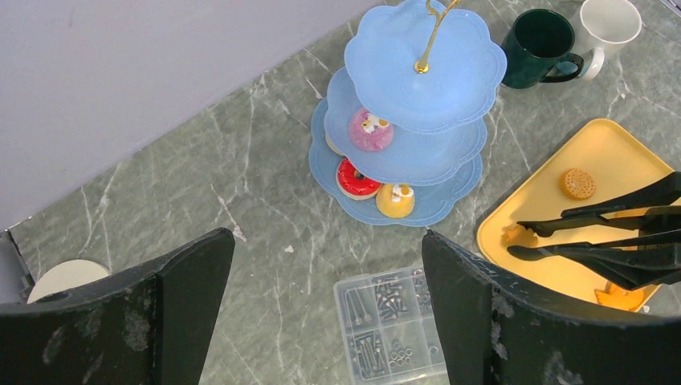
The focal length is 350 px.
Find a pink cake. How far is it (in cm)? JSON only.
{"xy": [369, 130], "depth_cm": 40.3}
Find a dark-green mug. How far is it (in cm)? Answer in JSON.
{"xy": [540, 38], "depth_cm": 53.9}
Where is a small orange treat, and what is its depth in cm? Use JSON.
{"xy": [577, 184], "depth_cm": 51.3}
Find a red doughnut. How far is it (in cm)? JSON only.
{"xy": [358, 186], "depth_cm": 49.3}
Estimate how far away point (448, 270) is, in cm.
11.4
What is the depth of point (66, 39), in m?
0.37
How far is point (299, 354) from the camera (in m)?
0.46
